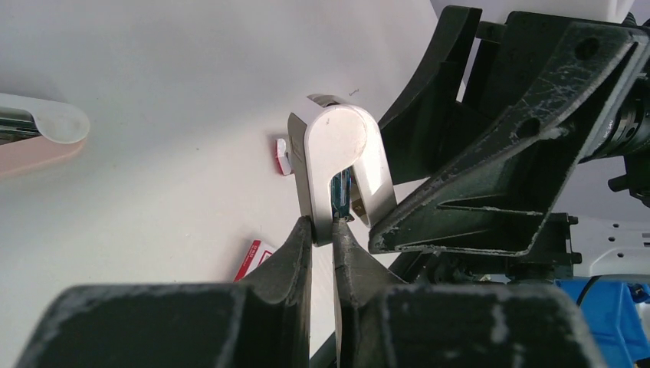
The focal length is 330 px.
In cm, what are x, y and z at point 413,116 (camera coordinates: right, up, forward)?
(4.7, 3.8, 18.1)

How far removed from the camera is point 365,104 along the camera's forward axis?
0.43 m

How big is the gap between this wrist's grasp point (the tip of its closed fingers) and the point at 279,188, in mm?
181

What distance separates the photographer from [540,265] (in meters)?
0.39

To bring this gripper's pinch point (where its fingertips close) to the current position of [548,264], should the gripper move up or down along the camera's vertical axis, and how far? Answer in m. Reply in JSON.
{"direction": "down", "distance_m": 0.074}

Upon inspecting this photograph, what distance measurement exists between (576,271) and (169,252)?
425 millimetres

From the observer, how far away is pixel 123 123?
24.5 centimetres

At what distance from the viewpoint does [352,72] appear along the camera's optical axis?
0.43 metres

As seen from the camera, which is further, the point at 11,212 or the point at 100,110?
the point at 100,110

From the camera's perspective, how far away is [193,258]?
259 mm

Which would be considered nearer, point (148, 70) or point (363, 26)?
point (148, 70)

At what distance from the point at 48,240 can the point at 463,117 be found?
26.2cm

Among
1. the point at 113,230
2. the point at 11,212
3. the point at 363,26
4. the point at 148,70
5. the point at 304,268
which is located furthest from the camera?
the point at 363,26

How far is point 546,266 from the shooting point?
1.281 feet

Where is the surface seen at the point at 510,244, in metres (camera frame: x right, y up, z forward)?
(0.089, -0.028, 0.160)

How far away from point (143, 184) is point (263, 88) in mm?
149

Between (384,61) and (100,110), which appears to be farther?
(384,61)

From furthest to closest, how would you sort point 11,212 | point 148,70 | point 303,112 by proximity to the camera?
point 148,70
point 11,212
point 303,112

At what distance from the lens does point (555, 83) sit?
0.13 meters

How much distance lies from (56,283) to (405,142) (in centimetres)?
23.0

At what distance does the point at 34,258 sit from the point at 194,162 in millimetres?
120

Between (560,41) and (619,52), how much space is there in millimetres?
20

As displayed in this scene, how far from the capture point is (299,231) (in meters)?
0.12

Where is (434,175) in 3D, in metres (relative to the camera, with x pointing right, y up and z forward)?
(0.046, 0.005, 0.142)

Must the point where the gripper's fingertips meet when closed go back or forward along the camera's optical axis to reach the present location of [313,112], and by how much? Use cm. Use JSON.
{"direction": "back", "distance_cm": 2.5}

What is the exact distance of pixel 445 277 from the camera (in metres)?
0.46

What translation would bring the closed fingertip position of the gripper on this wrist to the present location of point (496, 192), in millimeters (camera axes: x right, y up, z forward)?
(80, 15, 3)
